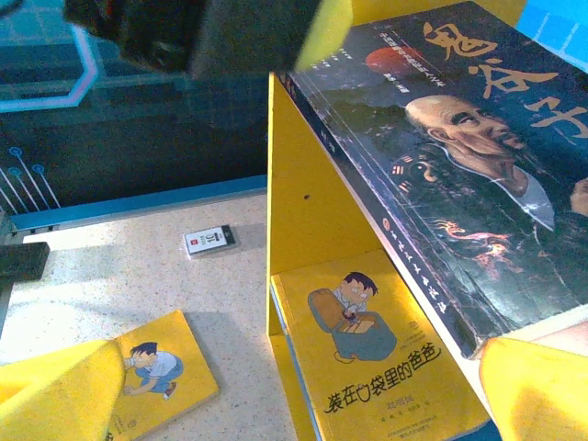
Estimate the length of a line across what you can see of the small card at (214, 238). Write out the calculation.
True size ≈ 8.4 cm
Edges: (186, 246), (232, 234)
Apparent size = √((232 - 186)² + (246 - 234)²) = 48 px
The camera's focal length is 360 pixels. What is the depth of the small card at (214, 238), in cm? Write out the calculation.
Distance from the camera = focal length × true size / apparent size = 360 × 8.4 / 48 = 63.0 cm
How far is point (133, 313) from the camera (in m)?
0.545
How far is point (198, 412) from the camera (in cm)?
45.4
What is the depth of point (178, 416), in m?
0.444
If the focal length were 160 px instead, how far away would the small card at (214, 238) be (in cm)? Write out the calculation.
Distance from the camera = focal length × true size / apparent size = 160 × 8.4 / 48 = 28.0 cm
